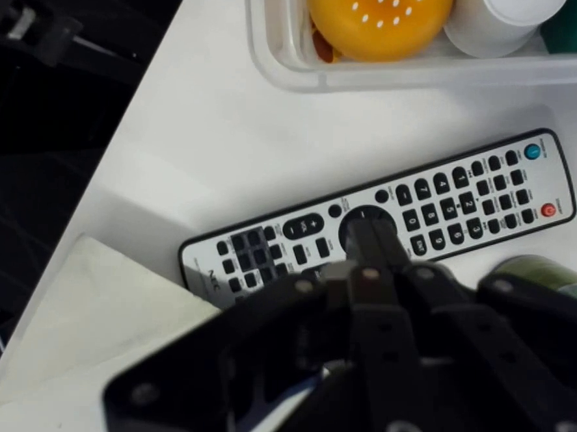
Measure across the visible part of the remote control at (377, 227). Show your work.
Physical size ~ 21.2 cm
Opposite edges: (187, 286), (568, 170)
Size in the image = sqrt((568 - 187)**2 + (286 - 170)**2) = 398 px
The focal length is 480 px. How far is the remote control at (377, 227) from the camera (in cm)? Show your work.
Depth = focal length * physical size / size in the image = 480 * 21.2 / 398 = 25.6 cm
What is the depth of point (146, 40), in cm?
90.0
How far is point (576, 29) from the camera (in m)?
0.23
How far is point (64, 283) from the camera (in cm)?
24.5
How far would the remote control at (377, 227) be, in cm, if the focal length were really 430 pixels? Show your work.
Depth = focal length * physical size / size in the image = 430 * 21.2 / 398 = 22.9 cm
